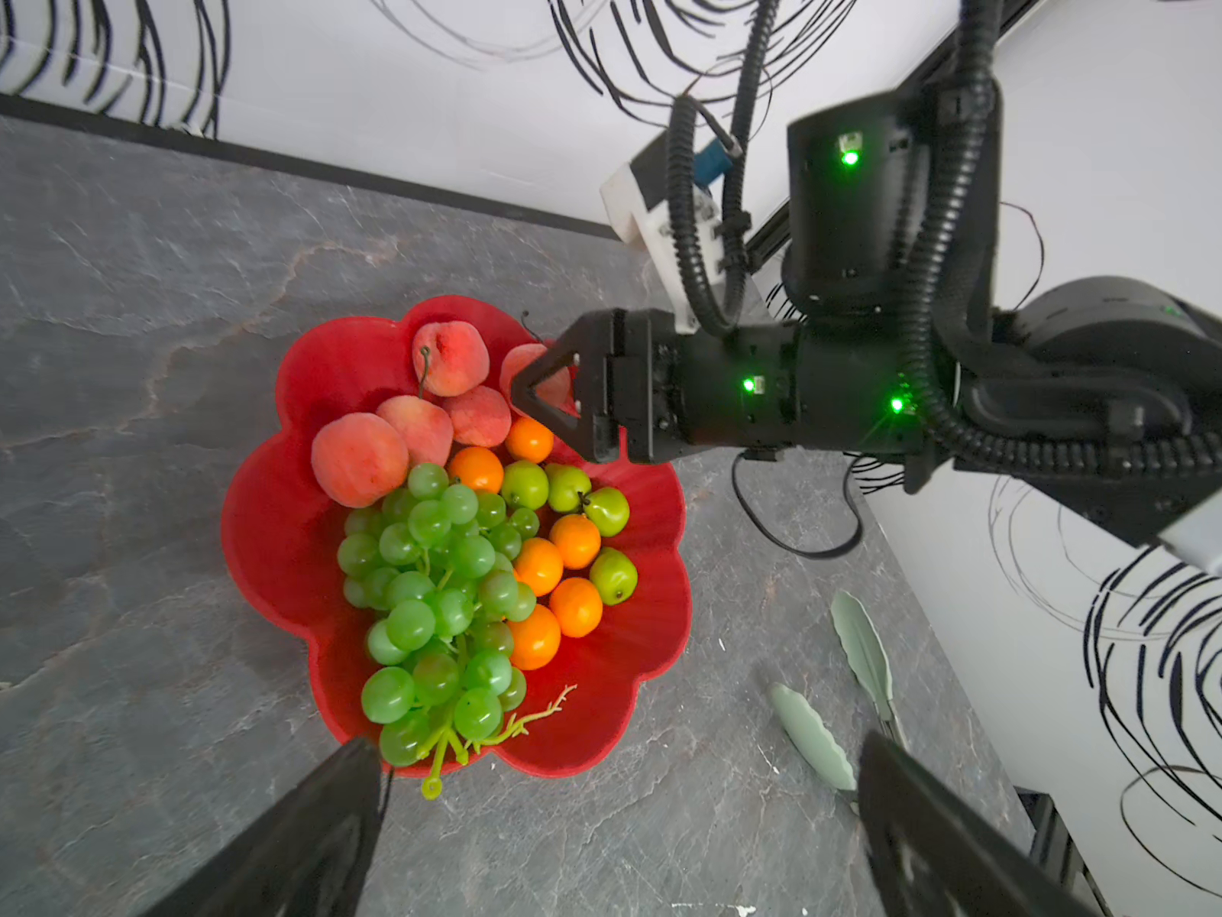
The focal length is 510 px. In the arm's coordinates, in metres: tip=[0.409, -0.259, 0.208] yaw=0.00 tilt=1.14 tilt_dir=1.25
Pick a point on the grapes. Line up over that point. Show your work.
Grapes: pixel (434, 589)
Where the gripper would land: (367, 803)
Error right in the image ≈ -0.005 m (measured parallel to the ground, though from here the point appears right of the landing spot)
Error up in the image ≈ 0.071 m
Image right, in the arm's axes = (cos(yaw), sin(yaw)) = (cos(0.00), sin(0.00)) = (1.000, 0.000)
Image up, in the arm's axes = (-sin(yaw), cos(yaw)) = (0.000, 1.000)
Move = error right · image right + error up · image up = -0.005 · (1.000, 0.000) + 0.071 · (0.000, 1.000) = (-0.005, 0.071) m
Target = tip + move = (0.409, -0.259) + (-0.005, 0.071) = (0.404, -0.188) m
Length of the move = √((-0.005)² + 0.071²) = 0.071 m
Lined up before moving (within 0.02 m)? 0.071 ≥ 0.02, so no
